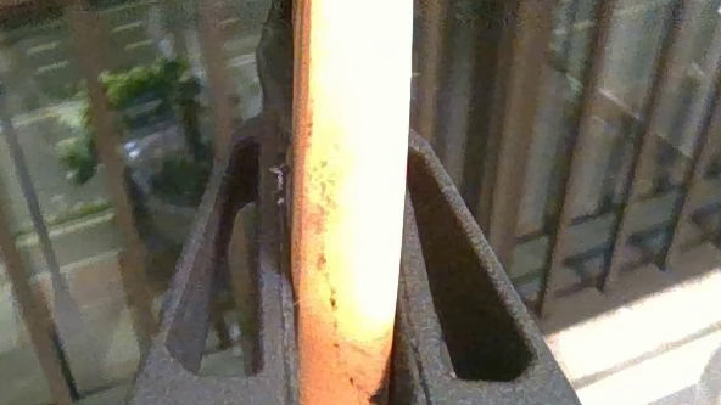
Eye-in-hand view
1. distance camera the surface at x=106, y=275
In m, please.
Somewhere near 0.9 m.
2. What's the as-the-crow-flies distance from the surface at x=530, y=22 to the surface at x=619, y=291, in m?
They're about 0.6 m apart.
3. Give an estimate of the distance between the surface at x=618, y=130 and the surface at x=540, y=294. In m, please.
The distance is about 0.3 m.
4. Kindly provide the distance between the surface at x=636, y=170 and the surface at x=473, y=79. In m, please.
The distance is about 0.4 m.
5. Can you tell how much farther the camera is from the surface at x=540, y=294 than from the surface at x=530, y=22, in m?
0.4 m.
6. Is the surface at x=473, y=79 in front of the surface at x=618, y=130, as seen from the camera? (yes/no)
yes
